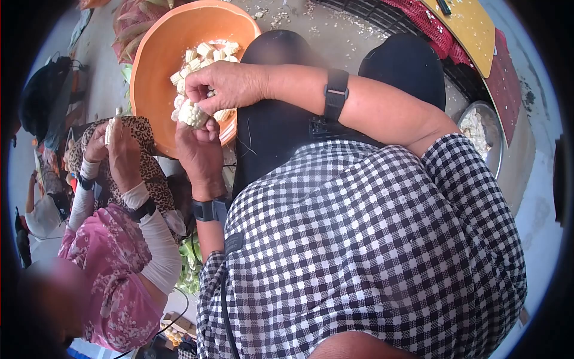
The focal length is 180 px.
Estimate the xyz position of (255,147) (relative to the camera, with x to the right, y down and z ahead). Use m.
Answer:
(-0.052, -0.056, 0.299)

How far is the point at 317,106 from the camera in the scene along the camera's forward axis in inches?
8.23

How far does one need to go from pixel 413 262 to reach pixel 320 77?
20.8 cm

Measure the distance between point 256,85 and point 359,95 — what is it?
0.12m

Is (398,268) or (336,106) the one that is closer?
(398,268)

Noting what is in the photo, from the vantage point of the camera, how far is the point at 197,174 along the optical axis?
25.3cm

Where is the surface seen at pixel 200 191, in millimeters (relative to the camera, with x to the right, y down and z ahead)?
(-136, 18, 267)

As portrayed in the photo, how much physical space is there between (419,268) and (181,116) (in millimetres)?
339

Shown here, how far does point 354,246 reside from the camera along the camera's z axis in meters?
0.15

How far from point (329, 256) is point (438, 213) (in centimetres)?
10.6

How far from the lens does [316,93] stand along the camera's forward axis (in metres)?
0.19

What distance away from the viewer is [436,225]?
0.11 m

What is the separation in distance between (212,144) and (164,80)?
1.828 feet

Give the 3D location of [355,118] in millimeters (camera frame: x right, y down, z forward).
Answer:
(82, -74, 198)

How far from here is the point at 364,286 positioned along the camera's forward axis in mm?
112

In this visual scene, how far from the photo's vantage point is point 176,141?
22.4 cm

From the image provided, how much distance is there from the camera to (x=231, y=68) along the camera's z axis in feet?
0.61

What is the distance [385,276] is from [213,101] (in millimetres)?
268

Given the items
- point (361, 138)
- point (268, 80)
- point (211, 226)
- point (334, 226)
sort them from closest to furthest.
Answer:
point (334, 226) → point (268, 80) → point (361, 138) → point (211, 226)

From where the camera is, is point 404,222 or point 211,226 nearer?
point 404,222

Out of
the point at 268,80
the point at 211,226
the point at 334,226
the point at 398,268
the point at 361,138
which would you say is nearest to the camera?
the point at 398,268

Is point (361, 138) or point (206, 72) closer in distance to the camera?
point (206, 72)

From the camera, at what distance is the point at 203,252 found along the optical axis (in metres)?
0.30
